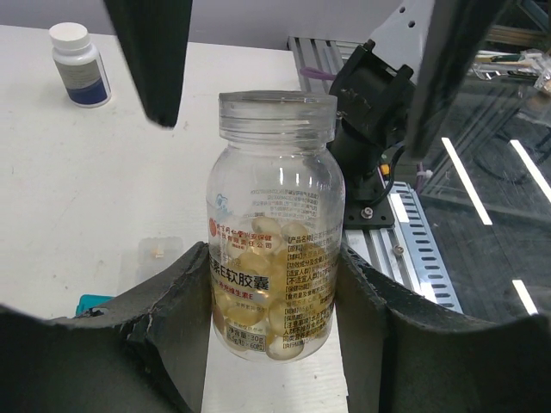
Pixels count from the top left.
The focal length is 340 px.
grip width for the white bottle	5.0 cm.
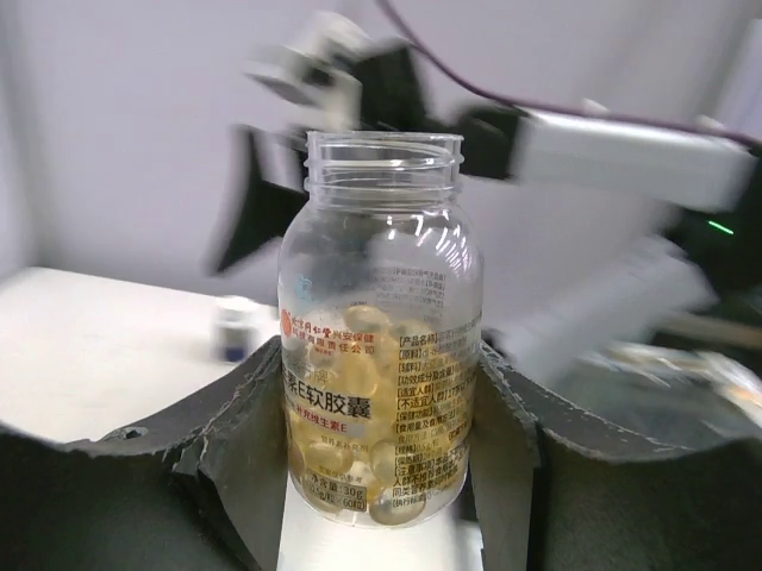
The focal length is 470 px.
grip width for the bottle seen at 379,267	4.7 cm.
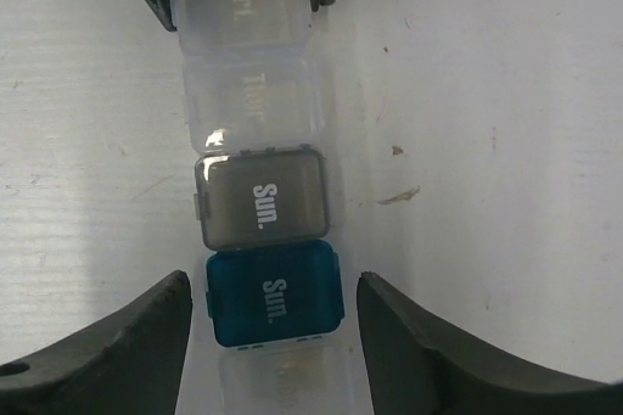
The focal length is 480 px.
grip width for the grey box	2.7 cm.
